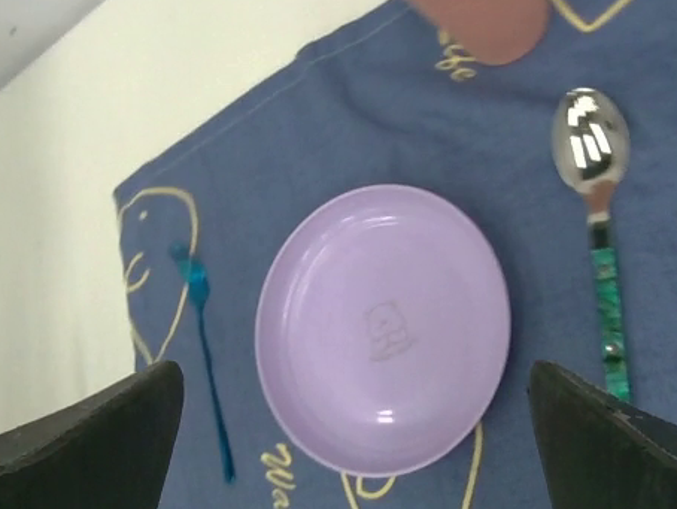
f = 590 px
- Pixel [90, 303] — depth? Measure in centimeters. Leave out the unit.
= 62.1
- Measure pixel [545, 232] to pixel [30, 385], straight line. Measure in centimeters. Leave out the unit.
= 58.0
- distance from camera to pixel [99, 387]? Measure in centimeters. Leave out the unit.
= 58.7
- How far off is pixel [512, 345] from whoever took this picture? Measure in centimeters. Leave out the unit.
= 36.0
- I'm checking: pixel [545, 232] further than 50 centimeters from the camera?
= No.
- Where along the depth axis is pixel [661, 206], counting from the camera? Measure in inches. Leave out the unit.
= 12.9
